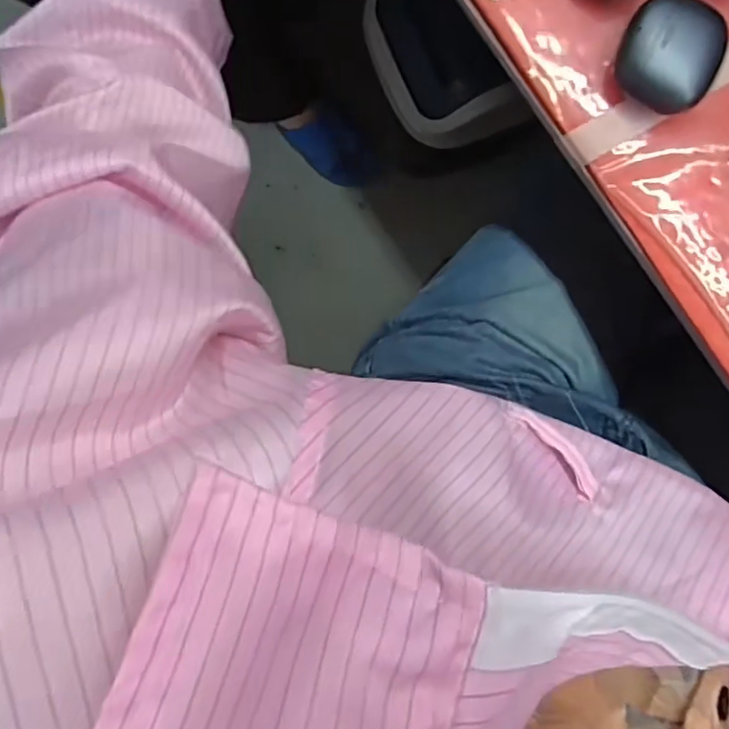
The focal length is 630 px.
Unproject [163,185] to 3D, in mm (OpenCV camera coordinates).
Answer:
(-87, -81, 287)

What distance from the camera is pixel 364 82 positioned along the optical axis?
955mm

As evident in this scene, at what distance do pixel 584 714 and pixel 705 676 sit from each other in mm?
57

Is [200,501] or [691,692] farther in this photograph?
[691,692]

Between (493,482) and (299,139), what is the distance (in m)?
0.962

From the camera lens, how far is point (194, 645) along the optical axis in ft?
0.477

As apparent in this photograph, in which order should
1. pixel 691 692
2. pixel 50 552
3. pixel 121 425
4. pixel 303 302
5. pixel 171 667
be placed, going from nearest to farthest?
pixel 171 667 < pixel 50 552 < pixel 121 425 < pixel 691 692 < pixel 303 302

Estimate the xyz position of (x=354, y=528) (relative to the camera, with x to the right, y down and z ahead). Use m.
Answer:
(-0.001, 0.036, 0.157)

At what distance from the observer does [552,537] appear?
0.223 meters

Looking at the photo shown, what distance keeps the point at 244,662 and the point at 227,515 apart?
3.1 cm

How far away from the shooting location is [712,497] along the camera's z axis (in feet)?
0.813

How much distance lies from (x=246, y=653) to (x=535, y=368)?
1.156 ft

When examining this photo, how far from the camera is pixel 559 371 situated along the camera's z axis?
45.9 cm

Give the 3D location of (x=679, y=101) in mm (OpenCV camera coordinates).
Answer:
(157, -130, 281)

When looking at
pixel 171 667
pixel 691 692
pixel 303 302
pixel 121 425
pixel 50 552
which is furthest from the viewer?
pixel 303 302

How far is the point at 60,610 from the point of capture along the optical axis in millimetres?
162

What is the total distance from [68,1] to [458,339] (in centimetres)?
31.7

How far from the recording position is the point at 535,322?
0.472 m

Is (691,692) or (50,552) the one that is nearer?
(50,552)

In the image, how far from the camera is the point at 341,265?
1099mm

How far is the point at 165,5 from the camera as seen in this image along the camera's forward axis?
34.0cm

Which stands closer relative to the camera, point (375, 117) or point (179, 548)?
point (179, 548)

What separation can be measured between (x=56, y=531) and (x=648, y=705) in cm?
20.0
